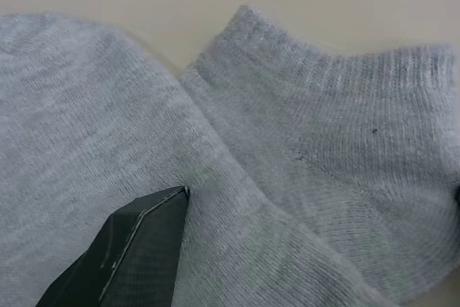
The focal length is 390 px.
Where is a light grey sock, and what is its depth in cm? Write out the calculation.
Pixel: (349, 141)
Edge pixels: (286, 209), (422, 46)
Size in pixels = √((422 − 286)² + (209 − 46)²) = 212 px
Actual size ≈ 5.7 cm
Distance from the camera = focal length × actual size / size in pixels = 390 × 5.7 / 212 = 10.5 cm
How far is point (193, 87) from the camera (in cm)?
11.5
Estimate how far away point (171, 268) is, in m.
0.083
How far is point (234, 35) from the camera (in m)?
0.118
